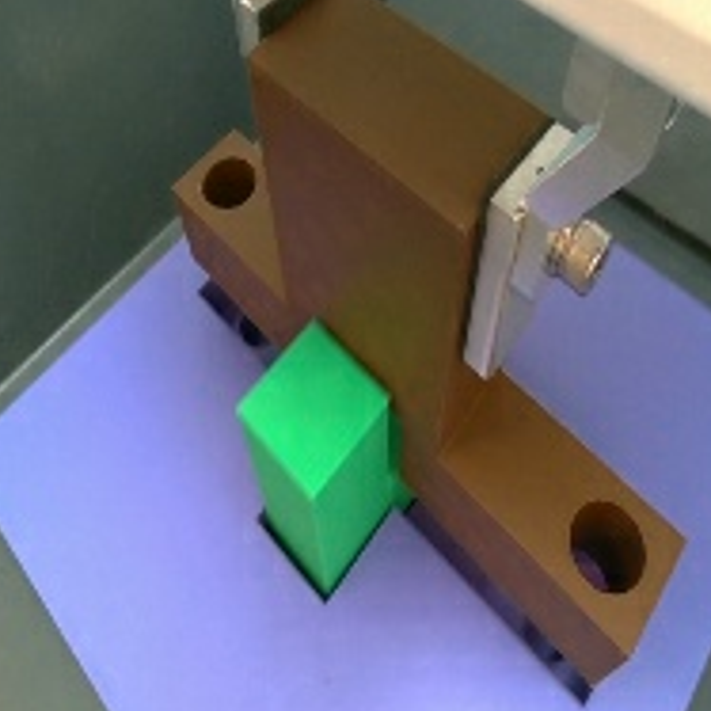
depth from camera for pixel x=226, y=374
(Unit: centimetres) No need to be exact. Format: JSON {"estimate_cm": 23}
So how far is pixel x=553, y=302 from pixel x=226, y=374 (centimetres)? No need to be exact. Format: JSON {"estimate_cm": 13}
I'm trying to figure out if pixel x=701, y=142 or pixel x=538, y=325 is closer to the camera. Which? Format: JSON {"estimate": "pixel x=538, y=325"}
Which would the camera see as farther away: pixel x=66, y=587 or pixel x=557, y=576? Format: JSON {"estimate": "pixel x=66, y=587"}
whether pixel x=195, y=507 is farther from the viewer than pixel x=553, y=302
Format: JSON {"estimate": false}
